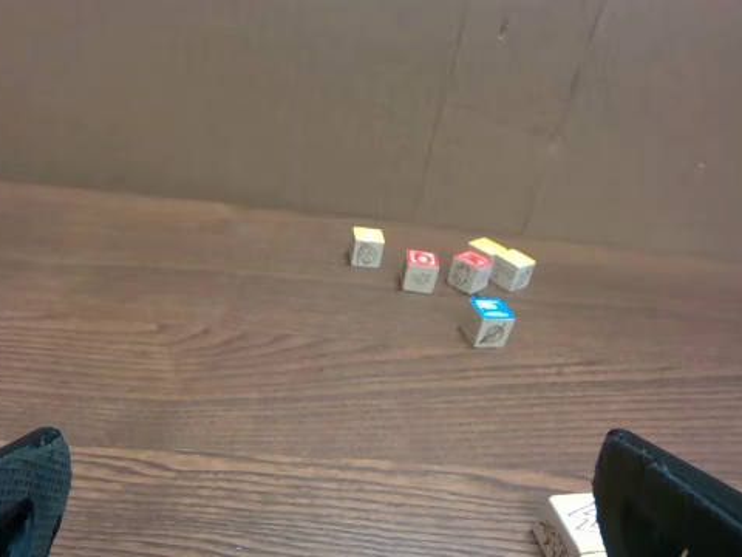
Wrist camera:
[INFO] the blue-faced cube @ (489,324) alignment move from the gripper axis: right 0.134 meters, then down 0.140 meters
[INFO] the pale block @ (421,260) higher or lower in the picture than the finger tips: higher
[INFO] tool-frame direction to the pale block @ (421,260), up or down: down
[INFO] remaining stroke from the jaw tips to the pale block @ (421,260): 0.365 meters
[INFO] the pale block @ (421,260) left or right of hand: right
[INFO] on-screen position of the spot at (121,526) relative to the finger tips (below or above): below
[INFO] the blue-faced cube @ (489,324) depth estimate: 0.408 meters
